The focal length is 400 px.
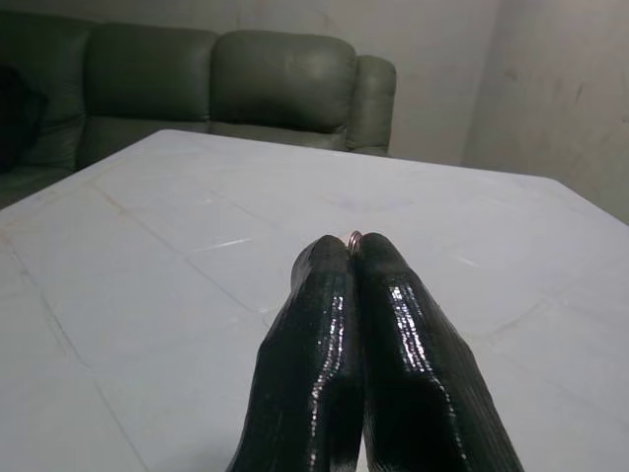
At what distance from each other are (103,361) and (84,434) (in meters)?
0.051

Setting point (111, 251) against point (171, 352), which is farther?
point (111, 251)

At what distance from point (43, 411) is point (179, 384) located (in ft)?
0.214

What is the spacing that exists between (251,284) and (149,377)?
11.2 centimetres

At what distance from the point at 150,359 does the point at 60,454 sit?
2.57 inches

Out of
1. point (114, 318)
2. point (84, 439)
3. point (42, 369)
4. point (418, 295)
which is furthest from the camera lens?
point (114, 318)

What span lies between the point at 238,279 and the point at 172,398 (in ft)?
0.411

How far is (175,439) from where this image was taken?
19.5 cm

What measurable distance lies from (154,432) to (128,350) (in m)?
0.067

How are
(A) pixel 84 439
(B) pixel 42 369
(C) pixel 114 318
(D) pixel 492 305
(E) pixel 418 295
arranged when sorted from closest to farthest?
(E) pixel 418 295 < (A) pixel 84 439 < (B) pixel 42 369 < (C) pixel 114 318 < (D) pixel 492 305

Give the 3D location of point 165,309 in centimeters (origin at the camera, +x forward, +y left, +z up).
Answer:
(28.7, 10.7, -5.3)

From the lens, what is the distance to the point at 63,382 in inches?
8.72

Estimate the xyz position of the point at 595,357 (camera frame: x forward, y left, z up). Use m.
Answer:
(0.279, -0.196, -0.085)

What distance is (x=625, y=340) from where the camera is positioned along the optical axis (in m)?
0.302

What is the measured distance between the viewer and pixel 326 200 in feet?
1.692

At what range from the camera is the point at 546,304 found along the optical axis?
33.8 cm

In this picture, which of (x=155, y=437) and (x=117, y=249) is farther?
(x=117, y=249)

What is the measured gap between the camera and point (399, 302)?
68 millimetres

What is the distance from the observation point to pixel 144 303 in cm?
29.2

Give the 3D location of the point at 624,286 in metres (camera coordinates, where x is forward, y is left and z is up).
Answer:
(0.380, -0.295, -0.048)

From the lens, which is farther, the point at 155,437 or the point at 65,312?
the point at 65,312

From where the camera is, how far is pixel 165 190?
496 millimetres

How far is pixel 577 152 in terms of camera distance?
0.917 metres
